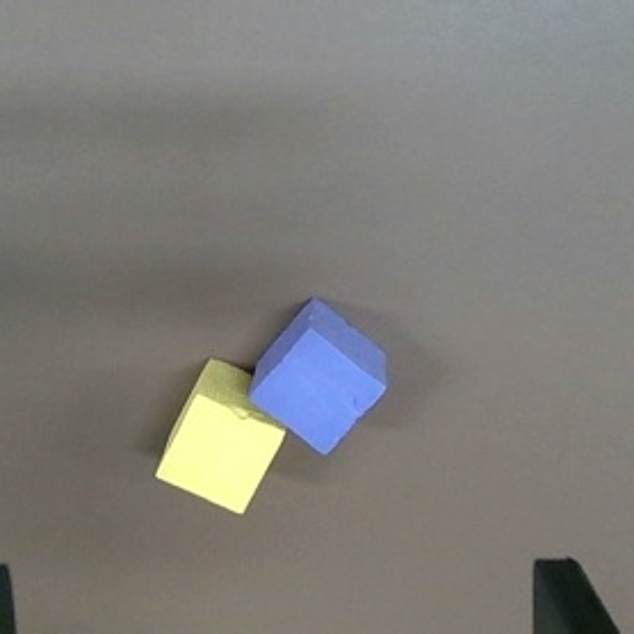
Question: Looking at the yellow block seen at (224,443), how wide is it?
Answer: roughly 61 mm

Question: Find the depth of the blue-purple cube seen at (320,377).
Answer: Around 513 mm.

Question: Do you know how wide the blue-purple cube seen at (320,377) is?
Answer: Approximately 66 mm.

